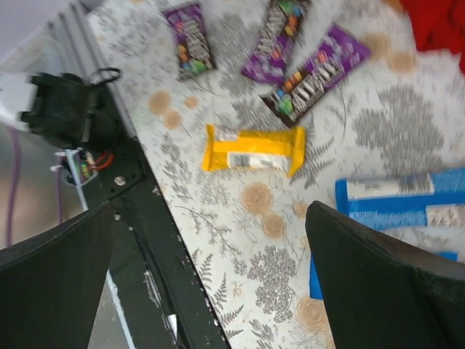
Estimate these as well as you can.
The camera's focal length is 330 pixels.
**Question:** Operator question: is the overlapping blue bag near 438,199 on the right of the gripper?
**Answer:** Yes.

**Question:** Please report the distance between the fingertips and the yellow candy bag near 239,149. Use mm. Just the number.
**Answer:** 275

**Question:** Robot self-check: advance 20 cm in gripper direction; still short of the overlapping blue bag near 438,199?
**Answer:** No.

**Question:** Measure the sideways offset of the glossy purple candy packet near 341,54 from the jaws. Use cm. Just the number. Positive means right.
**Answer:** 15.9

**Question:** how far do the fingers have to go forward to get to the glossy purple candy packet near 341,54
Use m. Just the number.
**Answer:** 0.286

